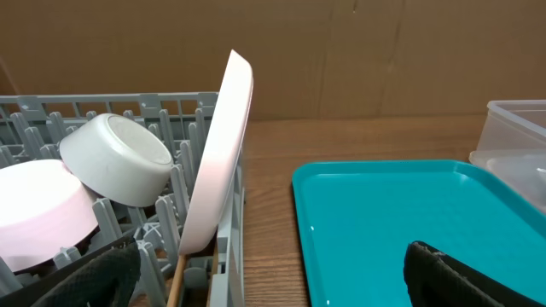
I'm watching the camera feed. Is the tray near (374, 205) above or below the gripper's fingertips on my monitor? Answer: Above.
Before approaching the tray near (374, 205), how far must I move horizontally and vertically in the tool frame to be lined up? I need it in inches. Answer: Right by 5.3 inches; down by 6.0 inches.
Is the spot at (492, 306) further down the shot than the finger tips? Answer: Yes.
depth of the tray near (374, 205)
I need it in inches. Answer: 14.6 inches.
